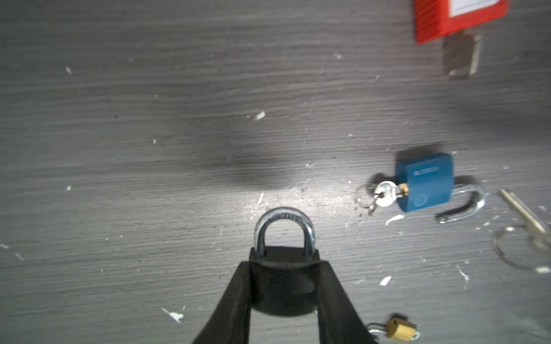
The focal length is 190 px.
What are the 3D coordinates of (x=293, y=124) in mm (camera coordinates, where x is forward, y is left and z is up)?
(134, -8, 26)

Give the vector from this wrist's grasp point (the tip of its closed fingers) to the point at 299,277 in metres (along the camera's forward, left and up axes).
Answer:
(-0.014, -0.008, 0.007)

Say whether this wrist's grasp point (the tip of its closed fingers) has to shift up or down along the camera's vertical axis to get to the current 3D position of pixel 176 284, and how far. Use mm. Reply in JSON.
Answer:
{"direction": "down", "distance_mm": 43}

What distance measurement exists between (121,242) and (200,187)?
76 millimetres

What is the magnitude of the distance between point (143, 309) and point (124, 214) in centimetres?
8.5

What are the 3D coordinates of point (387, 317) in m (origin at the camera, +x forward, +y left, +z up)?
(0.191, -0.104, -0.143)

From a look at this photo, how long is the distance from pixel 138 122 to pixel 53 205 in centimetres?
8.5

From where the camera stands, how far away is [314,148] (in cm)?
13.9

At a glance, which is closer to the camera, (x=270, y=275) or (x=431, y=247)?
(x=270, y=275)

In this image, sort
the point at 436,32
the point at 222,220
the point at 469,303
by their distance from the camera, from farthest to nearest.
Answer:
the point at 469,303, the point at 222,220, the point at 436,32

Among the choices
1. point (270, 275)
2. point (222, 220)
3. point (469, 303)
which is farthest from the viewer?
point (469, 303)

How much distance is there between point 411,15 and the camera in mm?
122

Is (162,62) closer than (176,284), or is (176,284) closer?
(162,62)

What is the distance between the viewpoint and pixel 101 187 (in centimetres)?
13.4

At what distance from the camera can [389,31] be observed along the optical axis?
123 millimetres

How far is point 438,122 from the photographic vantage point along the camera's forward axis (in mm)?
142

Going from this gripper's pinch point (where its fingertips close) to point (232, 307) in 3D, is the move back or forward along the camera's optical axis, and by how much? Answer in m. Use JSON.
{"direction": "back", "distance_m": 0.029}

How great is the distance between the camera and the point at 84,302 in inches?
6.22

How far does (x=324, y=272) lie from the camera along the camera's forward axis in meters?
0.082

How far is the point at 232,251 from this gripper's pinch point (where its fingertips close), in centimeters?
7.5

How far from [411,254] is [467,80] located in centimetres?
13.6

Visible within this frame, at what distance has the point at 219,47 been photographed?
0.386 ft

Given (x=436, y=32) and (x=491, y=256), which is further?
(x=491, y=256)

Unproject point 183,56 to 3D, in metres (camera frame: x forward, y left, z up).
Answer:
(0.117, 0.061, 0.062)

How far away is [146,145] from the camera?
0.425 ft

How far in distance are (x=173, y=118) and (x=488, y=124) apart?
228mm

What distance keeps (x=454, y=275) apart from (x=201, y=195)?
9.48 inches
